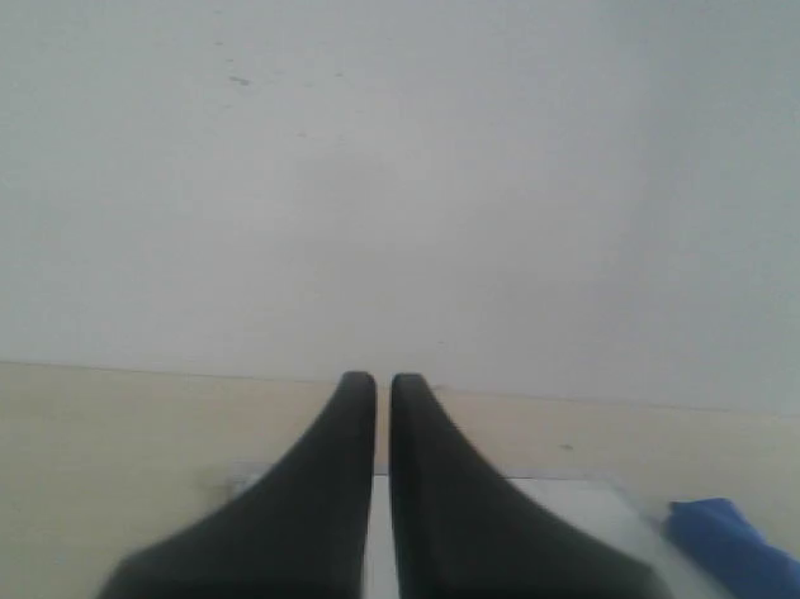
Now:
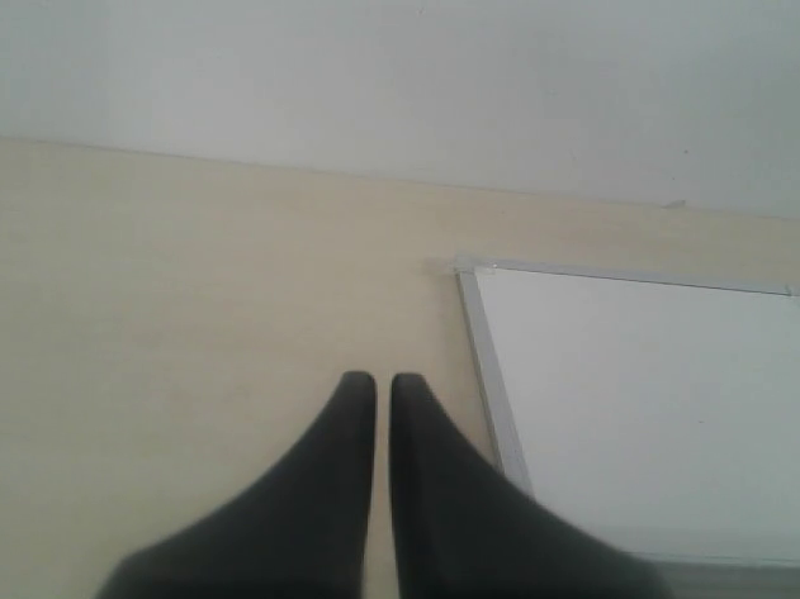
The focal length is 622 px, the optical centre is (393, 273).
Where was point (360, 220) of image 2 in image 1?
[137, 429]
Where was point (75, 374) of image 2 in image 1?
out of view
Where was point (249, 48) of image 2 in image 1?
[21, 253]
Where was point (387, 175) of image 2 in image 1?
[172, 373]
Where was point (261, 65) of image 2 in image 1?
[34, 269]
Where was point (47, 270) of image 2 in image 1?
out of view
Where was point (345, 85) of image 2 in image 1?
[128, 289]
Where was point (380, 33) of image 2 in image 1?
[166, 243]
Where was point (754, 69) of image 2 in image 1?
[494, 281]
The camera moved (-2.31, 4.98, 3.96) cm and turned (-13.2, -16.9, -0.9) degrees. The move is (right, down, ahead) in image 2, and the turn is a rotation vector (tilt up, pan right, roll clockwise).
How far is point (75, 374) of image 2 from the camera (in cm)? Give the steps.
In image 1: out of view, so can't triangulate
Estimated depth ~ 39.3 cm
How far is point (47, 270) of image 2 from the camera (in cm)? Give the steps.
In image 1: out of view, so can't triangulate
Estimated depth ~ 48.5 cm
